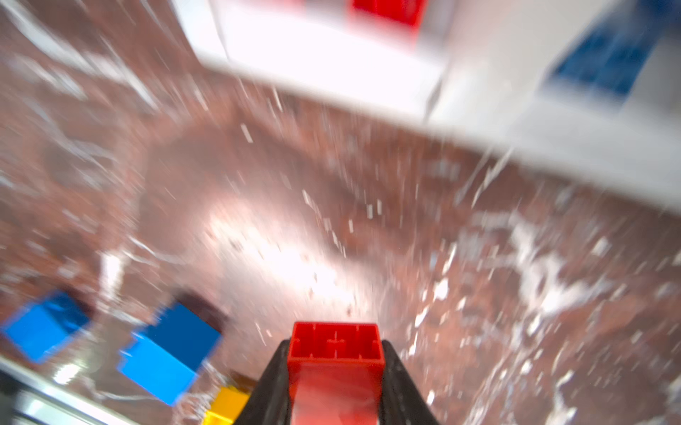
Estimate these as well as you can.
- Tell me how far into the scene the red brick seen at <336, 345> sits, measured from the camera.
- 86 mm.
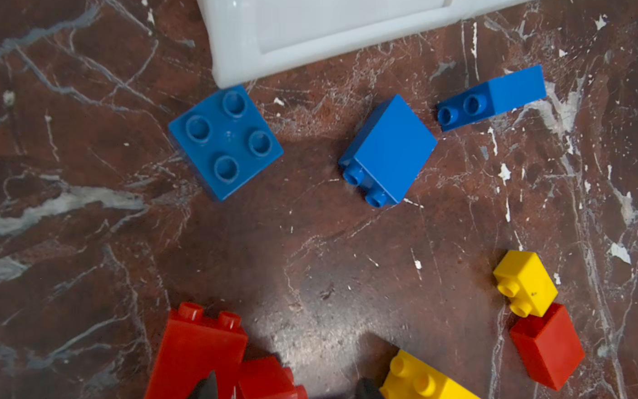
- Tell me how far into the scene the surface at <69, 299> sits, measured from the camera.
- 104 mm.
